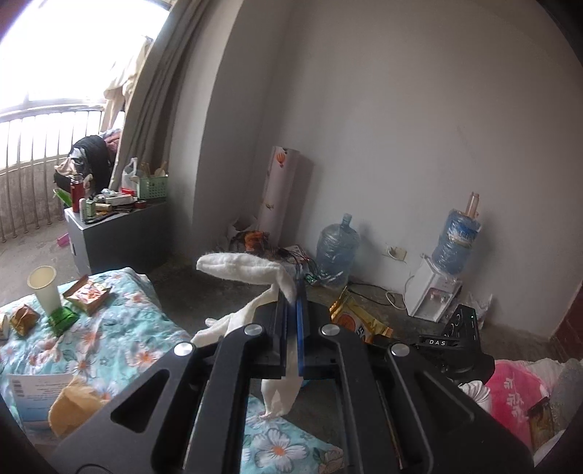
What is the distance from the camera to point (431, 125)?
120.8 cm

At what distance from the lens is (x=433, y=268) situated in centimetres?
125.9

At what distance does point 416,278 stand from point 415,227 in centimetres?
36.8

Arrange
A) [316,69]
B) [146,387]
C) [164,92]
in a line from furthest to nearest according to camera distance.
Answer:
[316,69] > [164,92] > [146,387]

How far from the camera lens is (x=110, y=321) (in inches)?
11.13

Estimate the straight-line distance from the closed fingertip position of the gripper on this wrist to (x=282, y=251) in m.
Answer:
1.446

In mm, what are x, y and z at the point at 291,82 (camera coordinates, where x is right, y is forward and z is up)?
(-12, 1420, 1129)

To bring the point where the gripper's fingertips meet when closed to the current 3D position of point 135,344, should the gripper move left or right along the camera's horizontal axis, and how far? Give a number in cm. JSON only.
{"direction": "left", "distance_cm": 26.5}

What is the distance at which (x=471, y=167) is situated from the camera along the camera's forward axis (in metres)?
1.175

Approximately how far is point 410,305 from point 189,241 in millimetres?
1574

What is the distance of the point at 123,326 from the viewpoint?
29.0 cm

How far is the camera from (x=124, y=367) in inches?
8.67

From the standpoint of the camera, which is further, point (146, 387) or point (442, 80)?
point (442, 80)

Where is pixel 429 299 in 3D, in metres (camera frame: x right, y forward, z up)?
(0.924, 1.273, -0.462)

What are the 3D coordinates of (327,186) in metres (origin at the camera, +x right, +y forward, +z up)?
(0.247, 1.572, 0.323)

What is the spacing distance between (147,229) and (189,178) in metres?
0.390

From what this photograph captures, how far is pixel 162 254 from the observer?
4.090 ft

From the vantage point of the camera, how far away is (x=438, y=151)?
1241 mm

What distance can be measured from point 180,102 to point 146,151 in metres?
0.371

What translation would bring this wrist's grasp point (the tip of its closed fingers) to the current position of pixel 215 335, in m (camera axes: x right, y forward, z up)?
(-0.057, 0.015, -0.041)

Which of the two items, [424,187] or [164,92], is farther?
[424,187]

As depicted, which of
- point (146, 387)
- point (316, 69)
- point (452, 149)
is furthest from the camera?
point (316, 69)

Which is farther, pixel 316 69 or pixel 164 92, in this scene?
pixel 316 69

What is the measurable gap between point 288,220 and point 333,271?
541mm

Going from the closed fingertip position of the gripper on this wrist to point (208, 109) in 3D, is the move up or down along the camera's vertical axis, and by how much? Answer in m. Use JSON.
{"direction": "up", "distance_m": 0.717}

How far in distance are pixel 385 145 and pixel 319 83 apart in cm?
65.6

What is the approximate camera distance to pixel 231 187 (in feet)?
5.131
